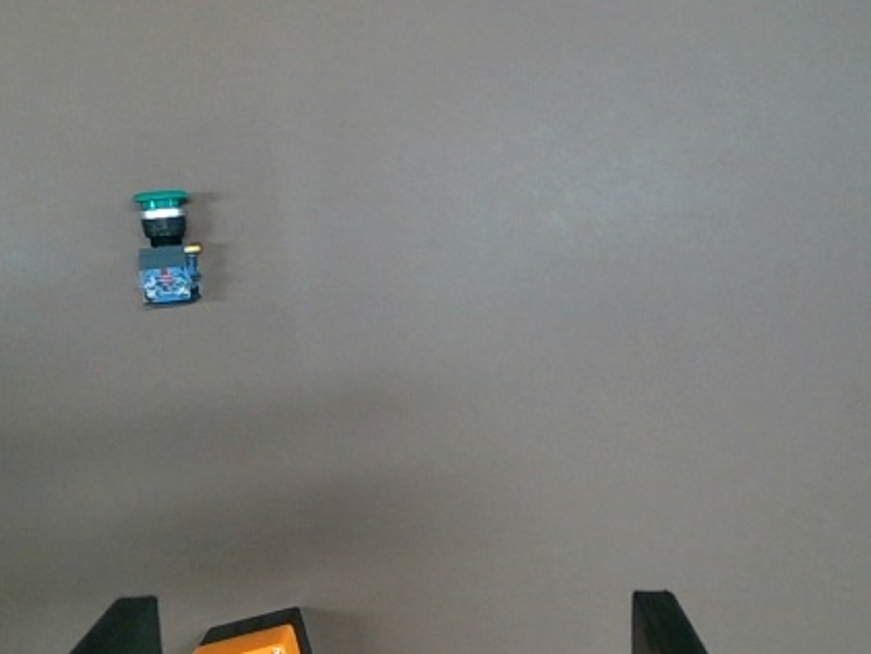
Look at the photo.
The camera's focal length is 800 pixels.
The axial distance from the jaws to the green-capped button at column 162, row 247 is 400 mm.
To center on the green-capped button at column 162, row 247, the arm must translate left.
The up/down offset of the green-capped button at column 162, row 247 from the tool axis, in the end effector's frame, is 60 mm up.
